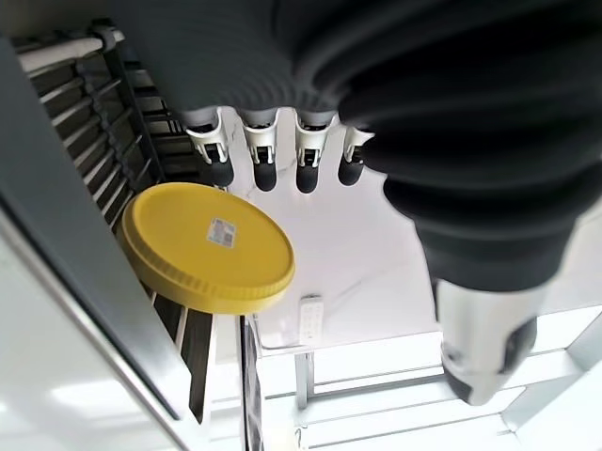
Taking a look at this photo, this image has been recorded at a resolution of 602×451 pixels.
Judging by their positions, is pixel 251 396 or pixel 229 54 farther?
pixel 251 396

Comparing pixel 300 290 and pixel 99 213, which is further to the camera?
pixel 300 290

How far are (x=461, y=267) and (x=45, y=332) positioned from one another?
0.106 m

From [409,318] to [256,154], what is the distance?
3.239 ft

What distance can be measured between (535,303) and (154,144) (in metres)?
0.418

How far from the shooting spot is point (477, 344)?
7.9 centimetres

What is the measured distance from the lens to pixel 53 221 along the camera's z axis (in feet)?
0.252

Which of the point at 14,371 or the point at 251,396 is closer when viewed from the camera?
the point at 14,371

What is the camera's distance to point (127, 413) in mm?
125

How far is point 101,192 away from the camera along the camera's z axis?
258 mm

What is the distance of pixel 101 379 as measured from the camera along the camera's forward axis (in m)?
0.103

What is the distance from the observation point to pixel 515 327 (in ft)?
0.237

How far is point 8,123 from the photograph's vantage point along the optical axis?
0.066m

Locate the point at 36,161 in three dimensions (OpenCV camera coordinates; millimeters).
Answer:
(-66, -20, 72)

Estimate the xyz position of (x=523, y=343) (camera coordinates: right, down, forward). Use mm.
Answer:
(56, 26, 77)

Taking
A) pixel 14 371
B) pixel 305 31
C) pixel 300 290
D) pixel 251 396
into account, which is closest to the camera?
pixel 305 31

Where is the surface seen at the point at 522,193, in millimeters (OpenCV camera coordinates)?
(39, -9, 53)

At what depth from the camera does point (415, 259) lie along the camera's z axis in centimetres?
82.4

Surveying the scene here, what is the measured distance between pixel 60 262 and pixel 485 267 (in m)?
0.105

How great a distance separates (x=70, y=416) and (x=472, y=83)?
0.497 feet

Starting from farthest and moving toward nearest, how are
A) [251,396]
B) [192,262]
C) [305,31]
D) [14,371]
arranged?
[251,396]
[192,262]
[14,371]
[305,31]

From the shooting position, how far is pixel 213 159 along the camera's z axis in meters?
0.142
